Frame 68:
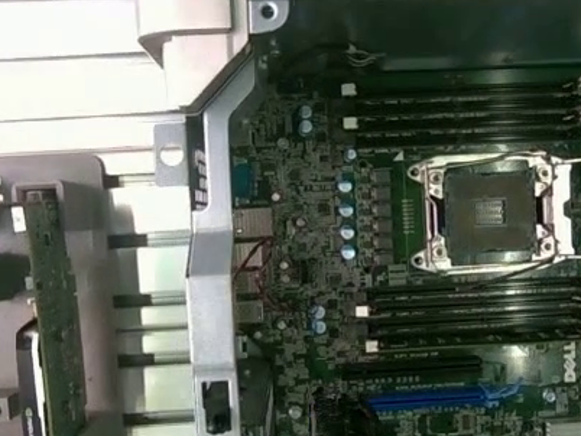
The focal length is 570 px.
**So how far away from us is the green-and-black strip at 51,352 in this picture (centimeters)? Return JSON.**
{"answer_cm": 30.7}

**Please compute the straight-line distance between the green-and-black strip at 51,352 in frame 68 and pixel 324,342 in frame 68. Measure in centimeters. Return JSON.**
{"answer_cm": 15.9}

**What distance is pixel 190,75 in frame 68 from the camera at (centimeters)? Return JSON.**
{"answer_cm": 21.4}

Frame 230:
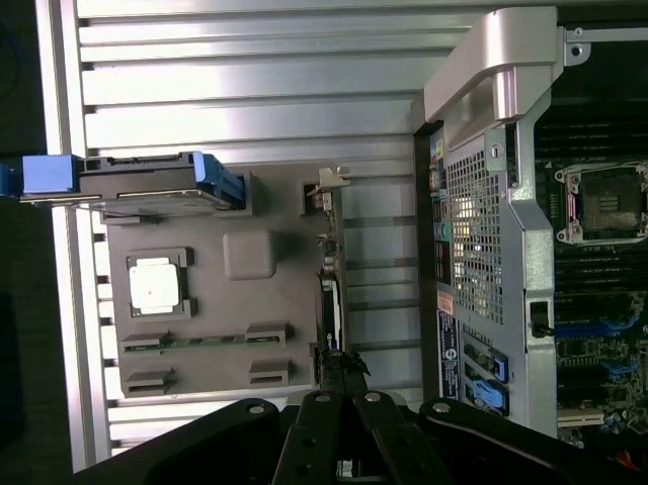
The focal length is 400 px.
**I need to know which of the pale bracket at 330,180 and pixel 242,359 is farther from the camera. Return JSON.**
{"answer": "pixel 242,359"}

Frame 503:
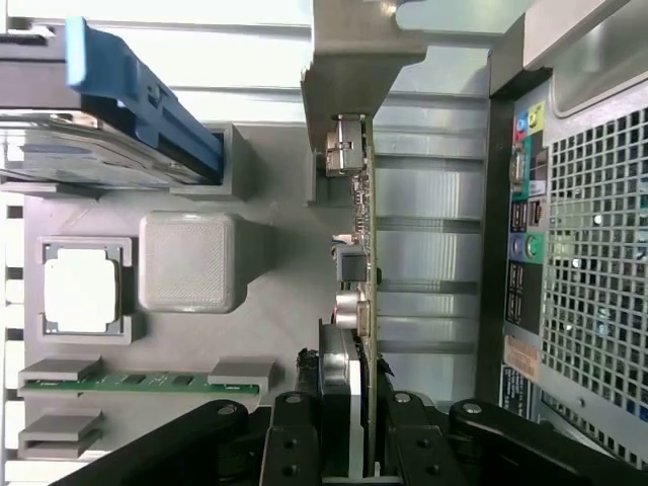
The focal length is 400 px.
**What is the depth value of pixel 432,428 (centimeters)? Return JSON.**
{"answer_cm": 9.0}

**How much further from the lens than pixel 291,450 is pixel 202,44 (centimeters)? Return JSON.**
{"answer_cm": 17.1}

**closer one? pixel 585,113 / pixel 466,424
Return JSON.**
{"answer": "pixel 466,424"}

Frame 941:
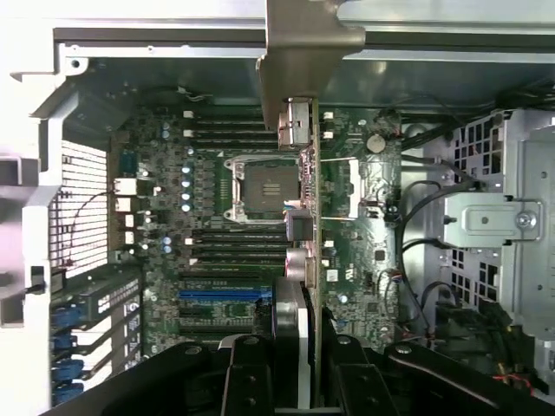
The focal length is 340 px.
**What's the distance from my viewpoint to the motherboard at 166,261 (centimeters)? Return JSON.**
{"answer_cm": 37.7}

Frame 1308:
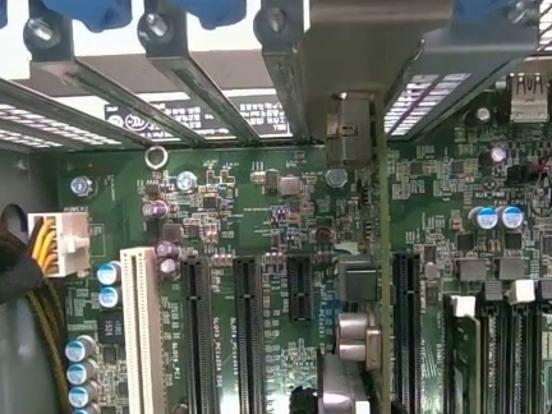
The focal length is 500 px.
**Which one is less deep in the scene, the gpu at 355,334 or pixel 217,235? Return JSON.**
{"answer": "gpu at 355,334"}

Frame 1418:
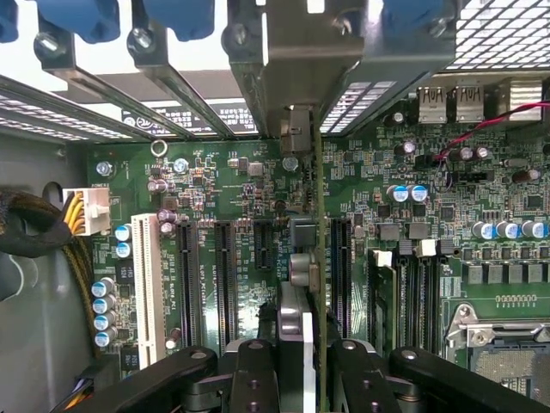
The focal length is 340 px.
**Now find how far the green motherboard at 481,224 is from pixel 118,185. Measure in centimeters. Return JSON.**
{"answer_cm": 19.3}

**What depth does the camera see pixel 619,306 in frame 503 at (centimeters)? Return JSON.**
{"answer_cm": 15.0}

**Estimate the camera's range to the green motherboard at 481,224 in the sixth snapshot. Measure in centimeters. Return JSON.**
{"answer_cm": 17.4}

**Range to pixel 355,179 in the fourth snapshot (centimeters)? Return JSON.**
{"answer_cm": 32.7}

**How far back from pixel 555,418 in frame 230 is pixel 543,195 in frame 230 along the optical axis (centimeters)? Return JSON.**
{"answer_cm": 14.6}

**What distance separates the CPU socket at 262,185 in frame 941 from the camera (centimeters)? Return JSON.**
{"answer_cm": 37.2}

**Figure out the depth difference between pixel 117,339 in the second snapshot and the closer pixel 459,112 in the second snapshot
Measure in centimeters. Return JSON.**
{"answer_cm": 6.9}

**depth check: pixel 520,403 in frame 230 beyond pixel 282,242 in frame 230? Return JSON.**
{"answer": false}

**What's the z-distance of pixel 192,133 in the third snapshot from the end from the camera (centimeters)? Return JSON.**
{"answer_cm": 36.0}

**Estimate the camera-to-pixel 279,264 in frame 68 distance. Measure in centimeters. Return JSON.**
{"answer_cm": 35.4}

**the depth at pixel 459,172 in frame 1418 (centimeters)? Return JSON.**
{"answer_cm": 17.4}

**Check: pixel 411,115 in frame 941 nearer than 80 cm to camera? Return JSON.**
{"answer": true}

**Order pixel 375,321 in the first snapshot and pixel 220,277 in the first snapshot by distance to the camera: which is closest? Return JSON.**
{"answer": "pixel 220,277 in the first snapshot"}

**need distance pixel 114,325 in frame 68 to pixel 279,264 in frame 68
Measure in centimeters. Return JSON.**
{"answer_cm": 12.0}

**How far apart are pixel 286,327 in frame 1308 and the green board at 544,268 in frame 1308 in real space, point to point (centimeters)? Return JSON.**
{"answer_cm": 10.4}

